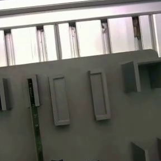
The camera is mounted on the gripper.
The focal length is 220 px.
<question>How far away from the viewer does the small slotted holder near column 32, row 91 sit?</question>
<answer>0.24m</answer>
<question>Report the depth value at the spot at column 10, row 32.</question>
<answer>0.27m</answer>
<question>I'm trying to figure out if the spot at column 132, row 32 or the spot at column 3, row 93 is closer to the camera. Which?</question>
<answer>the spot at column 3, row 93</answer>
<question>How far is the spot at column 122, row 78 from where the picture was taken?</question>
<answer>0.27m</answer>
<question>How far does the tray near column 118, row 138 lie from the point of view of this shot?</question>
<answer>0.27m</answer>
<question>How far is the ram near column 35, row 133 from where the picture was taken?</question>
<answer>0.25m</answer>
<question>Give the 3D distance separating the ram near column 35, row 133 and the tray near column 118, row 138.</question>
<answer>0.10m</answer>
